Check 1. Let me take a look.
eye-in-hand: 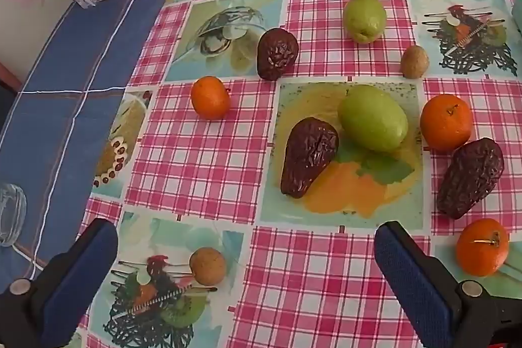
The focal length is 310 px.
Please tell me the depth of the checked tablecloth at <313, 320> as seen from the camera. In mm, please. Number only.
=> 163
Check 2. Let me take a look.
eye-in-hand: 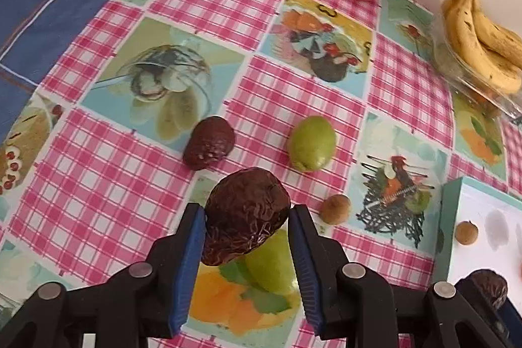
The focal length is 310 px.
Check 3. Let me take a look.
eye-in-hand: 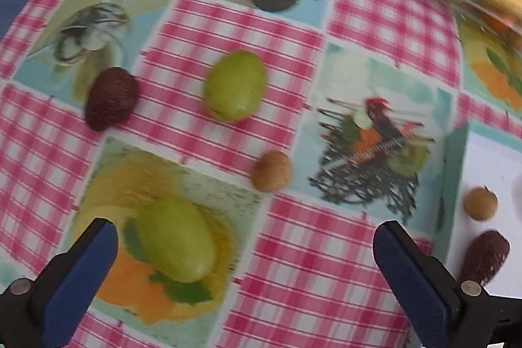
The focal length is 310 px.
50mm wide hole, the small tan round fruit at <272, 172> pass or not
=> yes
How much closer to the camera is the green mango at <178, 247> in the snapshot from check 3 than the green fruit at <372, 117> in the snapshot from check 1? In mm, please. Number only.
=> 34
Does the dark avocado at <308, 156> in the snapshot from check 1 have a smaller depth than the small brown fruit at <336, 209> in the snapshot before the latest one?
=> yes
